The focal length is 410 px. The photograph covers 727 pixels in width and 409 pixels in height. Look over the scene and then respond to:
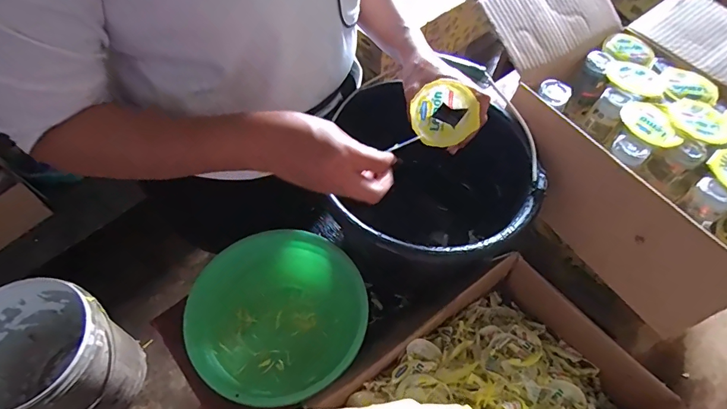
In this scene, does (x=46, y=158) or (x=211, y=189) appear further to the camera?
(x=211, y=189)

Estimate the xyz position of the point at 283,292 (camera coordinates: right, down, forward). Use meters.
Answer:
(-0.119, 0.130, 0.606)

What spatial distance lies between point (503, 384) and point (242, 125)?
405 millimetres

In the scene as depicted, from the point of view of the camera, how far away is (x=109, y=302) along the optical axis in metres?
1.250

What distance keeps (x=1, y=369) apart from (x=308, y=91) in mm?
1142

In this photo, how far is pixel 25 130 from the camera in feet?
1.296

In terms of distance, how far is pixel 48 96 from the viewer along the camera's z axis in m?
0.378

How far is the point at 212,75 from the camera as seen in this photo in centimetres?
41.3

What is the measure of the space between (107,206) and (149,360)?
0.476 meters

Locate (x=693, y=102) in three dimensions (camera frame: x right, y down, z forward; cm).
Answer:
(43.0, -13.2, 53.9)

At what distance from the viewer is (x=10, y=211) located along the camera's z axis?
106.1cm

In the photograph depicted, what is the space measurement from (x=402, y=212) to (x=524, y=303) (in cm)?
22.8

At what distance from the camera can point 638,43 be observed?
613 millimetres

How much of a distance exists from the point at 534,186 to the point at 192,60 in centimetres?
39.5

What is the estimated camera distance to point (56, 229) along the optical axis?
1.141 m

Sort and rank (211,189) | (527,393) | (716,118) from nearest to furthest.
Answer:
(527,393)
(716,118)
(211,189)

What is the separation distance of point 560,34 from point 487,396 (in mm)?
492

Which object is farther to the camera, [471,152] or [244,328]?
[471,152]

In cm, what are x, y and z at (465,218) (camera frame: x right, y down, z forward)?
(16.1, 2.3, 64.8)

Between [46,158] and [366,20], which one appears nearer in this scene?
[46,158]

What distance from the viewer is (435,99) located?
0.472m

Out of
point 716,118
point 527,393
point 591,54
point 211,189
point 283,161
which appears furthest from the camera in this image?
point 211,189

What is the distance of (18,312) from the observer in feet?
3.323
